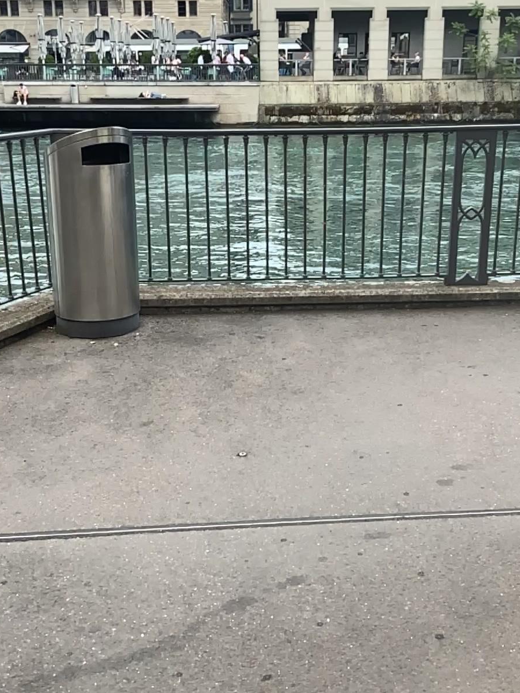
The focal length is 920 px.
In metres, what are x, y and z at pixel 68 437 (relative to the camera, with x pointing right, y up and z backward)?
(-0.81, -0.39, -3.92)

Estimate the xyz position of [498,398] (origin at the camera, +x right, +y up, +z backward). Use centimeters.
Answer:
(110, -24, -423)

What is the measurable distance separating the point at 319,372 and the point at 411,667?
93.1 inches

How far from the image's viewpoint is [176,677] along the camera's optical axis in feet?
7.92

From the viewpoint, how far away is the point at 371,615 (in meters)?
2.62

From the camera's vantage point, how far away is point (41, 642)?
257 cm

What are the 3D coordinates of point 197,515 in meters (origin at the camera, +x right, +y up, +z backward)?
(-0.22, -0.59, -3.23)

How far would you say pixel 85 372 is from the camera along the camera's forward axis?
4721 mm

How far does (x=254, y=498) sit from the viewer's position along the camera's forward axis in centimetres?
335

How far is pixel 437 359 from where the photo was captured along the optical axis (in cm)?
478

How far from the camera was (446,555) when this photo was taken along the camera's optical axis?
2.92 m

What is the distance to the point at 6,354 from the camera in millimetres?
4974

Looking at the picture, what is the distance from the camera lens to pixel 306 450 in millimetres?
3748
